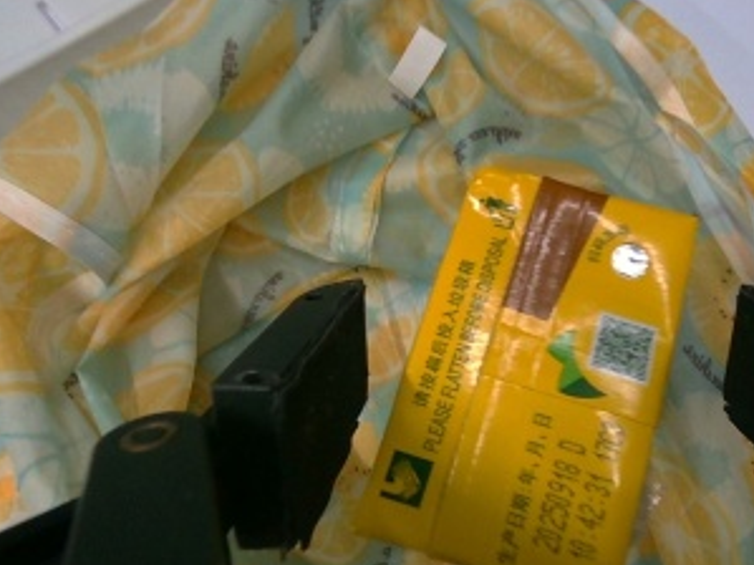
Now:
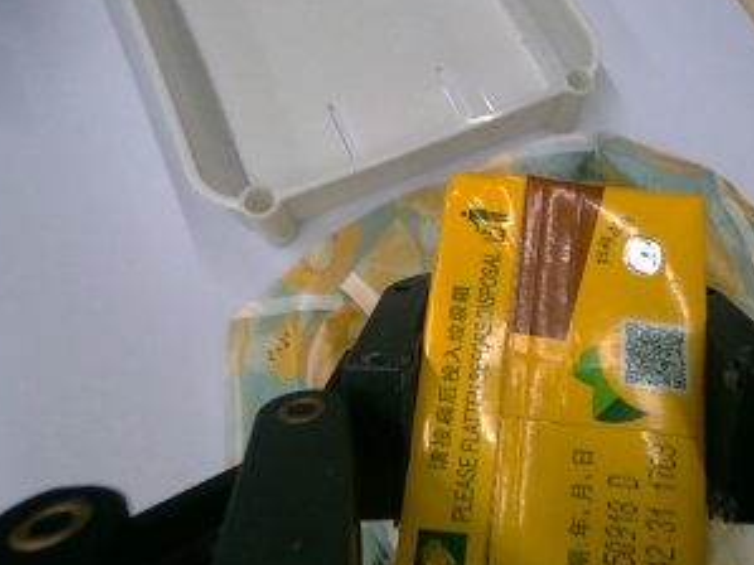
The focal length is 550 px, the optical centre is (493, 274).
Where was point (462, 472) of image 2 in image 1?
moved
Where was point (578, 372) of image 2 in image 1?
moved
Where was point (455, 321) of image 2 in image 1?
moved
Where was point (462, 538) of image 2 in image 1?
moved
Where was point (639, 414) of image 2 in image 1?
moved
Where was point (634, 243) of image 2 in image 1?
moved
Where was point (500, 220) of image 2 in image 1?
moved
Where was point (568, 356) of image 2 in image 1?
moved
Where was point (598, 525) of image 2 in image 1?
moved
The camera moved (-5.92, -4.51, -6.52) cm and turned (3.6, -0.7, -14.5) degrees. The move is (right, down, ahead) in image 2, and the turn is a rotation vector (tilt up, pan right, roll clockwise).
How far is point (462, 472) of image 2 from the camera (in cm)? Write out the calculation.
In image 1: it moved, so can't triangulate
Estimated depth: about 7.5 cm
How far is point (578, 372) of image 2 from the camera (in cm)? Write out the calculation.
In image 1: it moved, so can't triangulate
Estimated depth: about 7.9 cm
